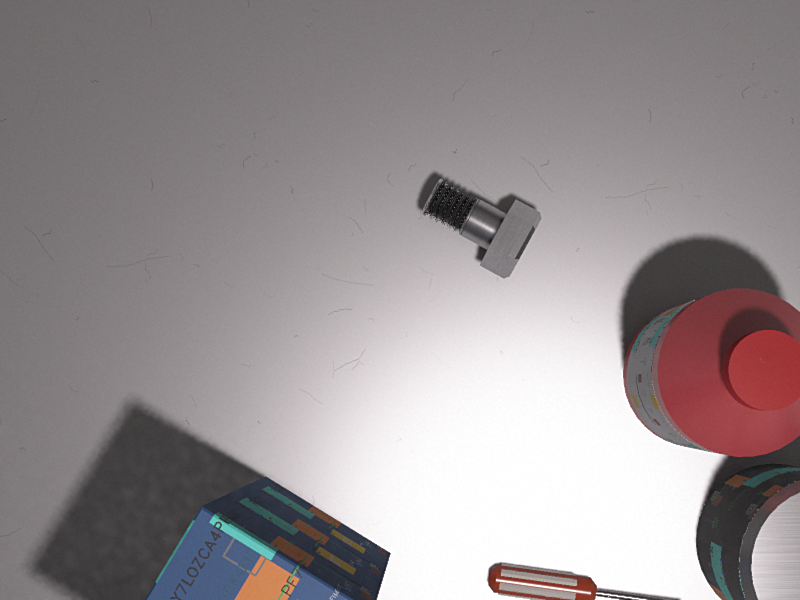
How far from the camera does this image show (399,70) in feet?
2.37

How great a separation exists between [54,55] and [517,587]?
13.48 inches

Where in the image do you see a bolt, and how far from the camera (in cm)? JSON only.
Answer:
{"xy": [486, 226], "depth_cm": 69.2}

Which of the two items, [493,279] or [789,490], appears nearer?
[789,490]

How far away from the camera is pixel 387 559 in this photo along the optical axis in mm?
676

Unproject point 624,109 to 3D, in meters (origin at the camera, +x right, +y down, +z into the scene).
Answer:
(0.109, -0.093, 0.720)

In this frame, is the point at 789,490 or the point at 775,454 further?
the point at 775,454

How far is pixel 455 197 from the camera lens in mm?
699

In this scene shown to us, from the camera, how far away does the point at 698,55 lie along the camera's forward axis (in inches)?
28.36

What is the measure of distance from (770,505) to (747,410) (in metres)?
0.05

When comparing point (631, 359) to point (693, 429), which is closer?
point (693, 429)

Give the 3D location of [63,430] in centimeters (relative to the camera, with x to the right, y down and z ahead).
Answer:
(-16.3, 6.3, 71.6)

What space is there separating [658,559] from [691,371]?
156 mm

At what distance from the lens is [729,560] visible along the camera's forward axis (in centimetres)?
62.0

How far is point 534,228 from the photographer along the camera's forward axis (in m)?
0.69

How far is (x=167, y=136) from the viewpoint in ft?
2.38

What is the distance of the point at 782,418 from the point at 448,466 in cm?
18.6

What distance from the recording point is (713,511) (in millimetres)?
676
